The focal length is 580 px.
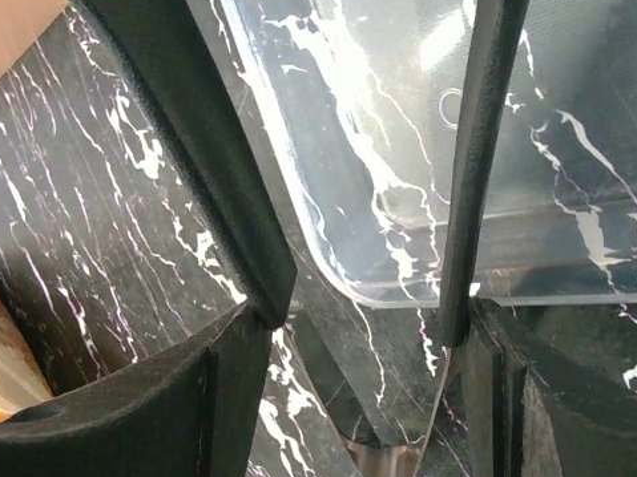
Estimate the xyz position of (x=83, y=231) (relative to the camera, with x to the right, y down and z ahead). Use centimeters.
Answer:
(-13.8, -0.4, 36.3)

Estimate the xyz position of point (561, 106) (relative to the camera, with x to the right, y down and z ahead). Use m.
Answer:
(0.058, -0.032, 0.132)

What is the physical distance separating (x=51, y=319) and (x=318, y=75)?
0.370 metres

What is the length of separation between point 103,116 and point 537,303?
0.748 feet

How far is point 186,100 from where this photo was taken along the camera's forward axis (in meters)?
0.097

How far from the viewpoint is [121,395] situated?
86mm

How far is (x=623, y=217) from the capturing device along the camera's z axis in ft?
0.426

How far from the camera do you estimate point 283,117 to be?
20.2cm

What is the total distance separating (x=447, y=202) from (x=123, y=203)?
0.201m

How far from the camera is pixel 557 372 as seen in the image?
86 millimetres

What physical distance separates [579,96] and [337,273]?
0.103m

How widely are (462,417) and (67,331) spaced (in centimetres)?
35.1

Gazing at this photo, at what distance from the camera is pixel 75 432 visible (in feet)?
0.206

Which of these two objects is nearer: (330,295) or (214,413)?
(214,413)

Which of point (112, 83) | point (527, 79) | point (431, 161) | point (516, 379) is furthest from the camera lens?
point (112, 83)

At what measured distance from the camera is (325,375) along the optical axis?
9.47 inches

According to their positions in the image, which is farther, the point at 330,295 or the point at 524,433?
the point at 330,295

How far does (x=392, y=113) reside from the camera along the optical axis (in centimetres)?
16.8

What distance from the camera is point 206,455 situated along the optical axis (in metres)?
0.096

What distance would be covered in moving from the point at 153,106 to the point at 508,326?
7.6 centimetres

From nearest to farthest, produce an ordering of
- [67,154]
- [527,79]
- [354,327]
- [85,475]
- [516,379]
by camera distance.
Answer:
[85,475], [516,379], [527,79], [354,327], [67,154]

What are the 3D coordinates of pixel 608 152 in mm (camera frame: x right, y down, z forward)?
(68, -20, 127)

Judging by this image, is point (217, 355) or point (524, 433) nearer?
point (524, 433)
